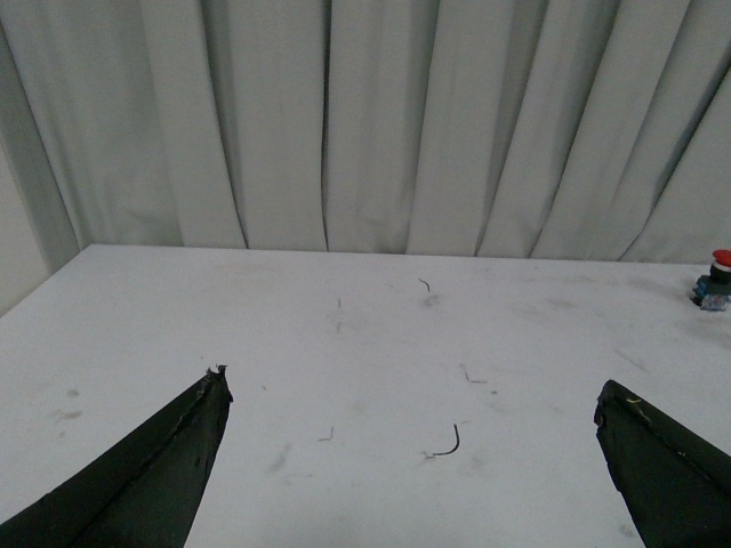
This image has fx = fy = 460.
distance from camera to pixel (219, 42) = 0.525 metres
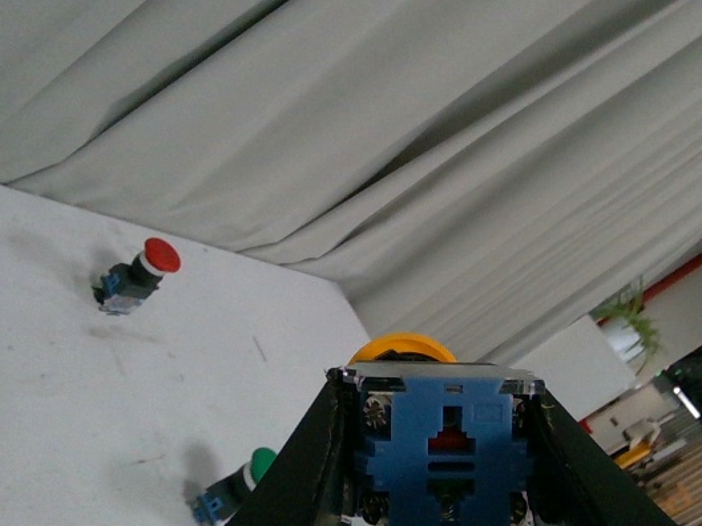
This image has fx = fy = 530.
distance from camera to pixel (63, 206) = 0.536 metres
